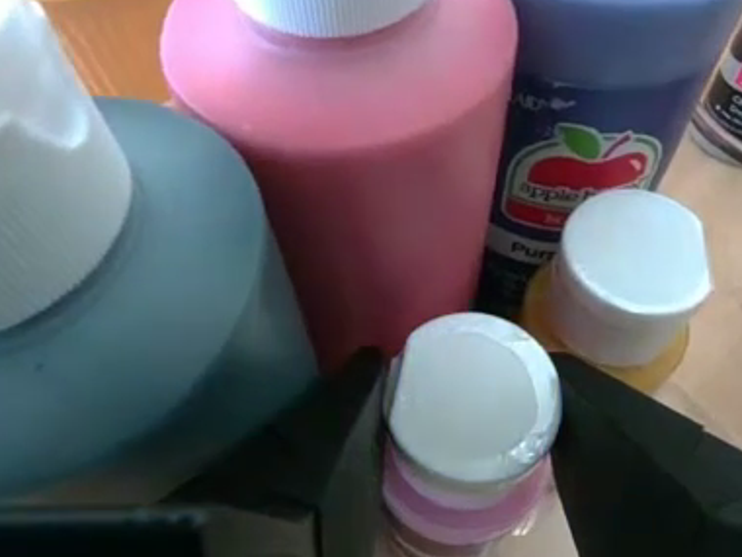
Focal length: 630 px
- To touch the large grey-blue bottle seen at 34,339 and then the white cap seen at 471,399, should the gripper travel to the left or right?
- Right
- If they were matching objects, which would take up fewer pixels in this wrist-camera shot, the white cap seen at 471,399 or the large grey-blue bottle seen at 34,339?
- The white cap
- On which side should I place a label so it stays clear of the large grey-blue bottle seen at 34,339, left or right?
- Right
